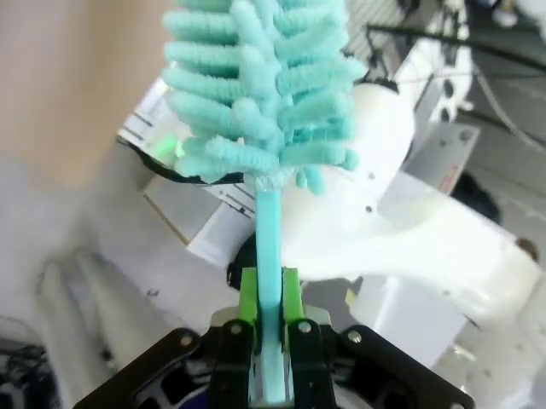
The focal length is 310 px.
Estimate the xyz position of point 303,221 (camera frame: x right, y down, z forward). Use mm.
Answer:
(32, 13, 332)

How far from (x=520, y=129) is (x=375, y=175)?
114.27 inches

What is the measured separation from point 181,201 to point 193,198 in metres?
0.066

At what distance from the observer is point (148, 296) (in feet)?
5.453

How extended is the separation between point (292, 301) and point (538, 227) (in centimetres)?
271.9

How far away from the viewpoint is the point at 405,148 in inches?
13.61

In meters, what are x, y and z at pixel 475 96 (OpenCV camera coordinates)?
(2.025, -1.127, 2.492)

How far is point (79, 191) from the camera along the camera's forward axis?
116.8 centimetres

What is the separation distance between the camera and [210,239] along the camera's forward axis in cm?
110.9

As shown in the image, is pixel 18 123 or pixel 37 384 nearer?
pixel 18 123

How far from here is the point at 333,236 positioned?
0.329 m

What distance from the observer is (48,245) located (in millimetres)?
1150

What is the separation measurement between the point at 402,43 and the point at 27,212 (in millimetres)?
1577

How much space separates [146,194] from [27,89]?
1152 millimetres

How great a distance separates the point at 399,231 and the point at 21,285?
5.266 ft

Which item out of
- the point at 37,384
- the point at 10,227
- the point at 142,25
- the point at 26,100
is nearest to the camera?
the point at 26,100

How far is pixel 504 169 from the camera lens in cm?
215.9

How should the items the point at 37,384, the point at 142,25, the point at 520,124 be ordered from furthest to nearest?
the point at 520,124 → the point at 37,384 → the point at 142,25

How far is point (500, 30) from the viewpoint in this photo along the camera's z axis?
2.287m

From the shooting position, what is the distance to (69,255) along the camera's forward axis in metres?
1.240

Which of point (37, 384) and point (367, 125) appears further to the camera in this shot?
point (37, 384)

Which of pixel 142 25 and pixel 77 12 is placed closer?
pixel 77 12

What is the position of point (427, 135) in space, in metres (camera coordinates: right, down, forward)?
(0.591, -0.280, 1.062)
